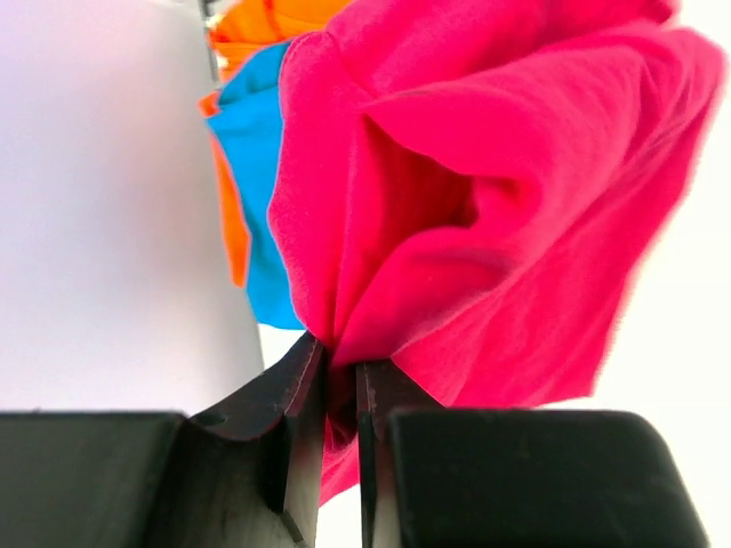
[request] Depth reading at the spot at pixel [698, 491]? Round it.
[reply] roughly 28 cm
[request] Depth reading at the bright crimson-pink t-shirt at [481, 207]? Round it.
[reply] roughly 12 cm
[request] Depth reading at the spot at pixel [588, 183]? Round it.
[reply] roughly 13 cm
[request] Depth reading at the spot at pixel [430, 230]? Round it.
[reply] roughly 13 cm
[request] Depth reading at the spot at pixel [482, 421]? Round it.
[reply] roughly 3 cm
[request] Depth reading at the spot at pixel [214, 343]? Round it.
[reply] roughly 48 cm
